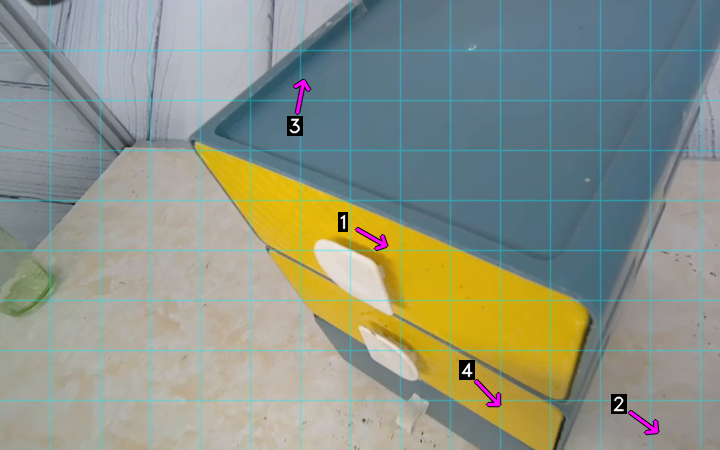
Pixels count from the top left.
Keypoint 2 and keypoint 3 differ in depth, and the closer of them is keypoint 3.
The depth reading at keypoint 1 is 149 mm.
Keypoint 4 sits 192 mm from the camera.
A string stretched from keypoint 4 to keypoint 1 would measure 104 mm.
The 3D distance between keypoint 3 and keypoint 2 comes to 301 mm.
